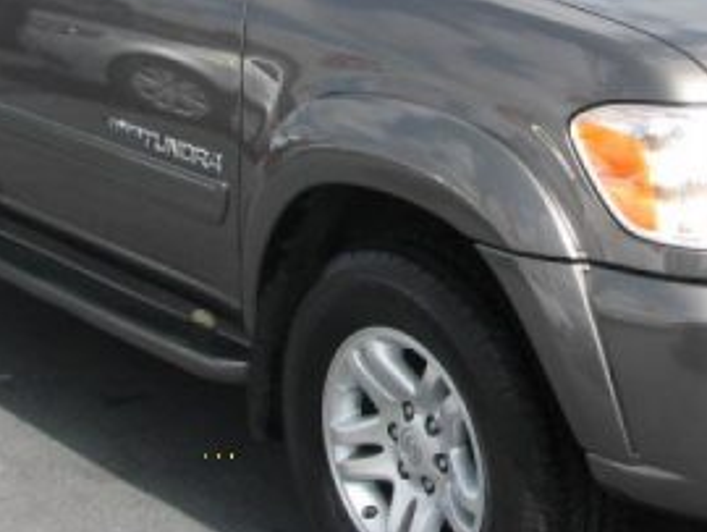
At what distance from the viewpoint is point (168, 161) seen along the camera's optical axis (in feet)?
13.0

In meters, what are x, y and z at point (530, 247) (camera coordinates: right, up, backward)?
(0.30, 0.03, -3.02)

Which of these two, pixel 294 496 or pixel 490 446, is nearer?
pixel 490 446

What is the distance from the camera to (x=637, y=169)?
9.70ft

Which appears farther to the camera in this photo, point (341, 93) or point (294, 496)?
point (294, 496)

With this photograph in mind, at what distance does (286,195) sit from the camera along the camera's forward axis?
11.7 feet

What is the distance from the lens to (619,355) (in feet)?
9.67

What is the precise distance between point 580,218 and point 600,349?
0.22m

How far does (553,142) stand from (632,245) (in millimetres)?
229

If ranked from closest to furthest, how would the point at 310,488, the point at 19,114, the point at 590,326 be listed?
the point at 590,326 < the point at 310,488 < the point at 19,114

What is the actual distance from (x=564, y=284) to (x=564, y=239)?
7cm

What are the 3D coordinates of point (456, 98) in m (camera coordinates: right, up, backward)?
(0.18, 0.30, -3.20)

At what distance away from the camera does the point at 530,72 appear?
3.10 metres

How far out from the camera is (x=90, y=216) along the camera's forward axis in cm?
434

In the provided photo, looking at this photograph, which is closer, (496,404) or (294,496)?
(496,404)

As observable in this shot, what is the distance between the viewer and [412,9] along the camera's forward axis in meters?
3.37

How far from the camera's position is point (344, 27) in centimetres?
348

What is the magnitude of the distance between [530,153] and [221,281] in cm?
107

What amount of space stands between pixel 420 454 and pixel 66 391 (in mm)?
1852

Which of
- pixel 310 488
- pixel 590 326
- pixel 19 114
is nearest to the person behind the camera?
pixel 590 326

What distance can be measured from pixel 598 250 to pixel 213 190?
112cm

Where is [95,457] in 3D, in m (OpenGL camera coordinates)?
(-0.64, -0.47, -4.59)

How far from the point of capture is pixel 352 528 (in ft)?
11.9
